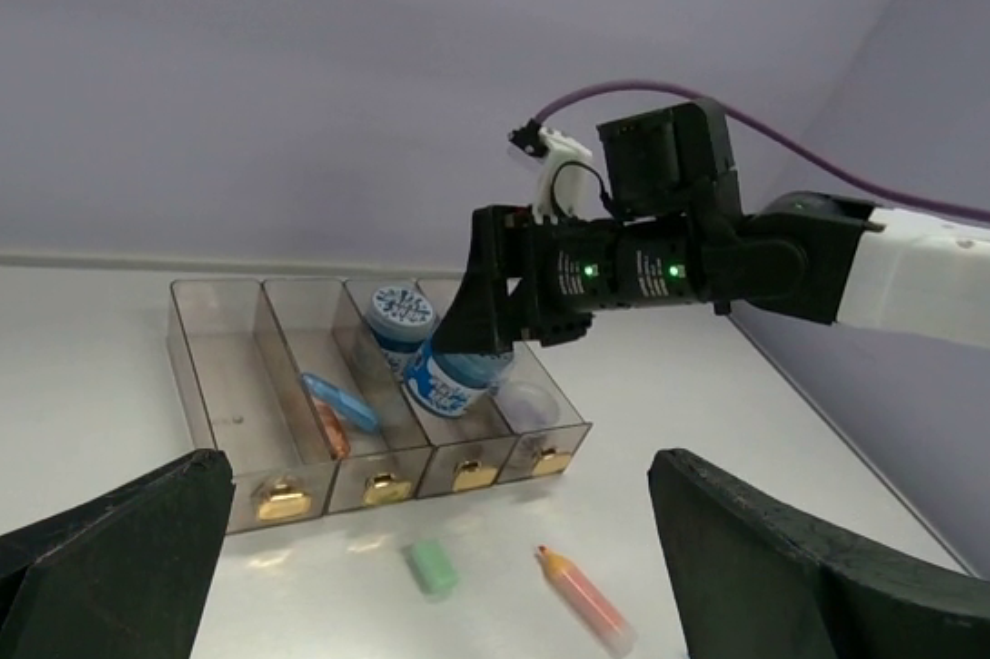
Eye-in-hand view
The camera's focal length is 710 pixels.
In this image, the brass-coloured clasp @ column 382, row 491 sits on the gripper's left.
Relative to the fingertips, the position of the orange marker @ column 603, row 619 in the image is lower.
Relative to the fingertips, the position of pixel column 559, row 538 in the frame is lower.
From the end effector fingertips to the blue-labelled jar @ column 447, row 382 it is 16.3 inches.
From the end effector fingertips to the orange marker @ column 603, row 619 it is 17.4 inches.
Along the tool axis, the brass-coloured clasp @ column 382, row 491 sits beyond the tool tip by 7.8 inches.
